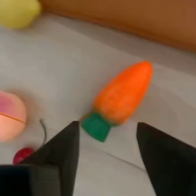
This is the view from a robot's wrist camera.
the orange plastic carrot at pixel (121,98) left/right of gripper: right
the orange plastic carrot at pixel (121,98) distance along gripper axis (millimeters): 65
